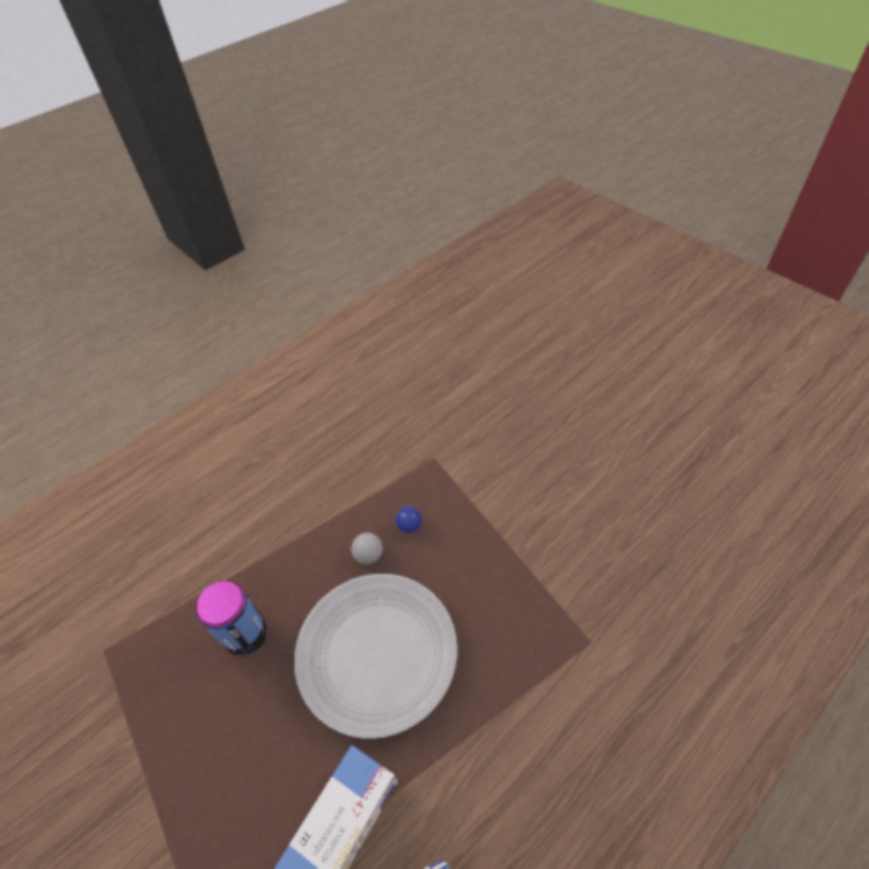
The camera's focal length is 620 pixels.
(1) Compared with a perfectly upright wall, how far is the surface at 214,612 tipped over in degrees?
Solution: ~90 deg
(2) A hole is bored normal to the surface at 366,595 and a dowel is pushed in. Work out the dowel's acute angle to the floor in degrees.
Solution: ~62 deg
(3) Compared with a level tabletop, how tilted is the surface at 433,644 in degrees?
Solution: ~25 deg
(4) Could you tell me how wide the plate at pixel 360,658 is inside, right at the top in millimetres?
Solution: ~220mm
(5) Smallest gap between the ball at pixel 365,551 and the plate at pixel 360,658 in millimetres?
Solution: ~22mm
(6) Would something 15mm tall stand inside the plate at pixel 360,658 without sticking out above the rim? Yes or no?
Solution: yes
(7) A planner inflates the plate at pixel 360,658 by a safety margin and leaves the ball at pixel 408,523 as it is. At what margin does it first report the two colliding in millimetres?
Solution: ~78mm
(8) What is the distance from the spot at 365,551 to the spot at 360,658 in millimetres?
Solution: ~154mm
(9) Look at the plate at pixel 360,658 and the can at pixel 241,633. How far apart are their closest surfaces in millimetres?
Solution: ~54mm
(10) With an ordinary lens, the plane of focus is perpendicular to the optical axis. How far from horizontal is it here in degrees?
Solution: ~38 deg
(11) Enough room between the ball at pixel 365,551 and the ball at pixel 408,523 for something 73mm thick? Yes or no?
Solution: no
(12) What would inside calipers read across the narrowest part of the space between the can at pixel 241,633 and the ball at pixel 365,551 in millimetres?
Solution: ~158mm
